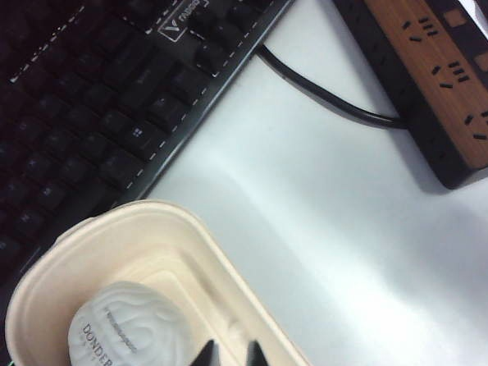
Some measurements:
Which side of the frame, left or right, would you cut away to lose the dark power strip located at (x=460, y=100) while keeping the white ball located at (x=129, y=340)?
A) right
B) left

A

In the camera's view, shifting the gripper which way, left or right, would narrow the sideways gap to the white ball located at (x=129, y=340)?
A) right
B) left

B

Reading the photo row by row from the top, which of the white ball located at (x=129, y=340) or the dark power strip located at (x=460, y=100) would you reach first?
A) the white ball
B) the dark power strip

B

To remove the part of the black keyboard located at (x=108, y=85) from the shot by discarding one half, left or right, which half goes?
A) left
B) right

A

